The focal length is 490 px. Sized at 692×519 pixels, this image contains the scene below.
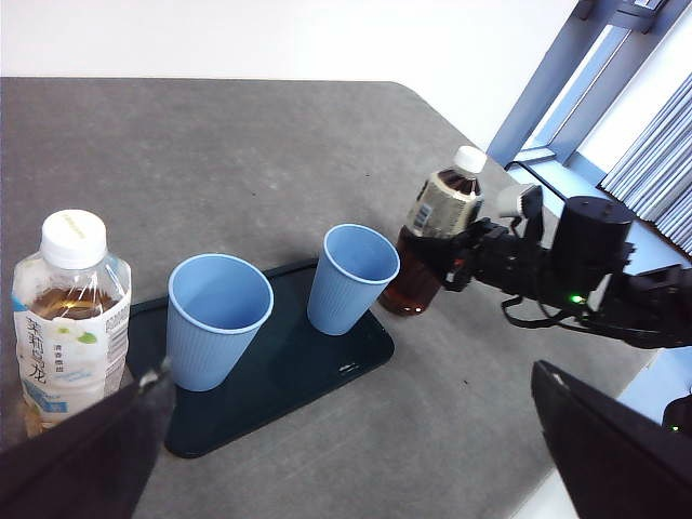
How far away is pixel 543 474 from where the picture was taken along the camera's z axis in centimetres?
52.2

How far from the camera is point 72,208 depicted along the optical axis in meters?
0.542

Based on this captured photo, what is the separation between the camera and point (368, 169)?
0.834 meters

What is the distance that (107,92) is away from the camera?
2.317ft

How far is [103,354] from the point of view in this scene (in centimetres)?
30.1

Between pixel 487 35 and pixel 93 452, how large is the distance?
1289mm

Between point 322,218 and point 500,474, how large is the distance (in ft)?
1.272

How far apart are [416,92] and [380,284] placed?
2.815 ft

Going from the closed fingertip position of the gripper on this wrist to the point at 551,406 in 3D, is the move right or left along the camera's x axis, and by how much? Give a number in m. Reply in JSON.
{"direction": "right", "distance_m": 0.042}

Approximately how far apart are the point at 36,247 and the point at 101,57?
1.137ft

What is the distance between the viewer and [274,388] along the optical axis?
0.474m

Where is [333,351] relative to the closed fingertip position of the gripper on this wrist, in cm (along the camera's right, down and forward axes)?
(-2.3, 7.0, 40.9)

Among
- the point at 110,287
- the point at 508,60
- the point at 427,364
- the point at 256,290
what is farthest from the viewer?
the point at 508,60

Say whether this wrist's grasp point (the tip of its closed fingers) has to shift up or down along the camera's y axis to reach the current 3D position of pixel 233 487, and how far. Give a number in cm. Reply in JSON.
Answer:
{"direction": "down", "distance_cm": 15.5}

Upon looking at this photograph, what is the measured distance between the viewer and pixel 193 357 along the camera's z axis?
39.8 centimetres

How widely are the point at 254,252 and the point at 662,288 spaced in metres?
0.428

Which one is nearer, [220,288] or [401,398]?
[220,288]

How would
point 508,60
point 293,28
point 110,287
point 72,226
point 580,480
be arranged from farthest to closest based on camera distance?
point 508,60
point 293,28
point 110,287
point 72,226
point 580,480

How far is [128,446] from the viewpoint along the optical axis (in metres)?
0.101

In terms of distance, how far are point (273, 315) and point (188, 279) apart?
0.480 ft

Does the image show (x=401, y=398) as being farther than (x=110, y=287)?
Yes

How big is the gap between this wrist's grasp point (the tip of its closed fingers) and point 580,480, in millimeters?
53

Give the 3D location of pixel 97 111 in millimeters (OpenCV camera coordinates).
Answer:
(-347, -201, 669)

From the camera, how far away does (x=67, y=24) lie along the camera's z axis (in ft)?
2.099

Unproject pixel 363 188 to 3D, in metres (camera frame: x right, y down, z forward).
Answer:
(0.015, -0.115, 0.786)

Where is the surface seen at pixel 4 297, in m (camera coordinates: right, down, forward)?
(-0.314, 0.034, 0.443)

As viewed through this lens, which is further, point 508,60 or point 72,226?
point 508,60
